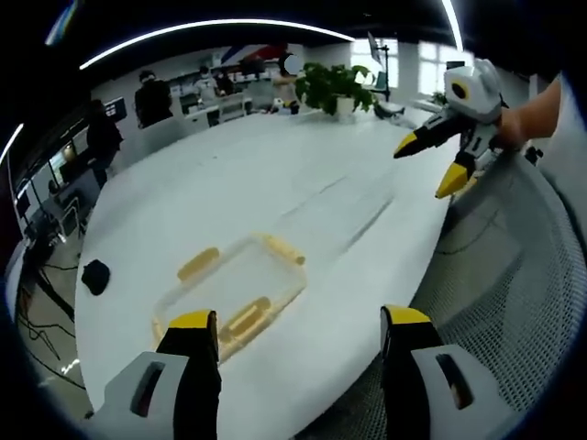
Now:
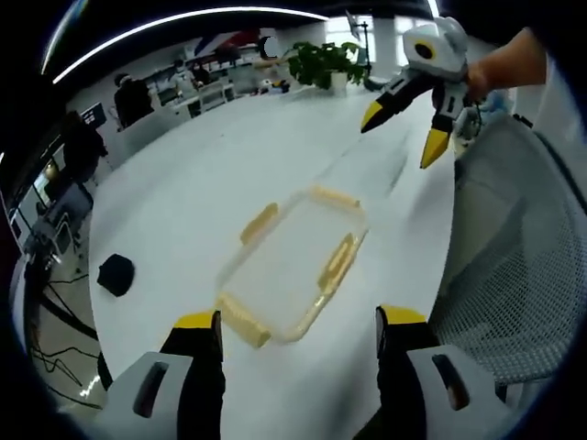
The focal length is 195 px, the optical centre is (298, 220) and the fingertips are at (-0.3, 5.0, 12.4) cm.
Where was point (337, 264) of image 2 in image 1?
[242, 324]
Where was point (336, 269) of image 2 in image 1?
[240, 328]
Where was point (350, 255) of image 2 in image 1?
[265, 315]
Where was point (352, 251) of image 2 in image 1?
[268, 312]
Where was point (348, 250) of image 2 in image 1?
[261, 312]
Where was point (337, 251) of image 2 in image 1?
[241, 313]
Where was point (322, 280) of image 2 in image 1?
[222, 336]
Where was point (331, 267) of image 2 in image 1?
[232, 326]
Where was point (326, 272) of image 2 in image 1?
[225, 330]
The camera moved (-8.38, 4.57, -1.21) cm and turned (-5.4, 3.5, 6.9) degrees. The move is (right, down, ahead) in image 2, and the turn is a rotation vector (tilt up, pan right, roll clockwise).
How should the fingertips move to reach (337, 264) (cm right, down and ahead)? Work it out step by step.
Match in image 1: (242, 324)
Lens distortion: too large to triangulate
Estimated depth ~ 16.7 cm
Right of the camera ~ 3.5 cm
Down from the camera ~ 3.9 cm
Offset = (right, down, depth) - fingertips = (3.5, 3.9, 16.7) - (-0.3, 5.0, 12.4) = (3.8, -1.1, 4.3) cm
Between the fingers? no
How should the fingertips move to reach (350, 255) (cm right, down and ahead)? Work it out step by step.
Match in image 1: (265, 315)
Lens distortion: small
Corrected for the turn = (265, 315) rotated by (5.4, -3.5, -6.9) degrees = (265, 298)
Disparity in x = 265 - 350 = -85 px
Pixels from centre = 265 - 298 = -33 px
Depth = (focal length * move right - pixels from centre * move ahead) / disparity = (195 * (-8.38) - (-33) * (-1.21)) / (-85) = (-1634.1 - 39.93) / (-85) = -1674.03 / (-85) = 19.7 cm
Right of the camera ~ 5.4 cm
Down from the camera ~ 3.6 cm
Offset = (right, down, depth) - fingertips = (5.4, 3.6, 19.7) - (-0.3, 5.0, 12.4) = (5.7, -1.4, 7.3) cm
Between the fingers? no
